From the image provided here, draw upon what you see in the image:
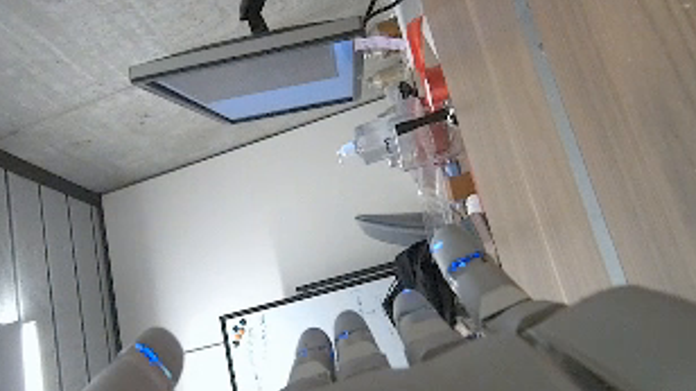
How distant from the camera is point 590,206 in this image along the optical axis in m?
0.292

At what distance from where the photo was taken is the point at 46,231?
202.5 centimetres

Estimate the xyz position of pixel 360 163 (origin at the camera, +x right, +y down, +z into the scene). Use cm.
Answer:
(3.7, -13.1, 246.3)

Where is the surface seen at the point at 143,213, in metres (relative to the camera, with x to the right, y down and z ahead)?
(-1.082, 0.086, 2.491)

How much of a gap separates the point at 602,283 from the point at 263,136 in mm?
2301

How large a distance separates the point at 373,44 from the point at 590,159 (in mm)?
556

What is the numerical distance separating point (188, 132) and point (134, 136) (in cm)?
24.6

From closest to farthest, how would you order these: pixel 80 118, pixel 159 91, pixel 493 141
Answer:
1. pixel 493 141
2. pixel 159 91
3. pixel 80 118

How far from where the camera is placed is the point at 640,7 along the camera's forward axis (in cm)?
21.1

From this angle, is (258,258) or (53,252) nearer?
(53,252)

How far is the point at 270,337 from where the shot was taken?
6.651 feet

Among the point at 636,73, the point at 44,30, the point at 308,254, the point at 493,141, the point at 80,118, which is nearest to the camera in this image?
the point at 636,73

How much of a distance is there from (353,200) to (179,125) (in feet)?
2.845

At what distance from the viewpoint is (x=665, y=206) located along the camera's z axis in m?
0.223

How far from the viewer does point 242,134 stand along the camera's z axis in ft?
7.972

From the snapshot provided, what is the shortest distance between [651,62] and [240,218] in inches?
91.82

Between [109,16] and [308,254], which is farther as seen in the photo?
[308,254]

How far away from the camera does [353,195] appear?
2432 millimetres

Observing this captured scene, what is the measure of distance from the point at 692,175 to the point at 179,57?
698mm

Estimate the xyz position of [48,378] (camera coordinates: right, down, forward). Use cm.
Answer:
(-121.3, 67.8, 180.1)

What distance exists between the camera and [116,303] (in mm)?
2385

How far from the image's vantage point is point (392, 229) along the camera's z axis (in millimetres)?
1775
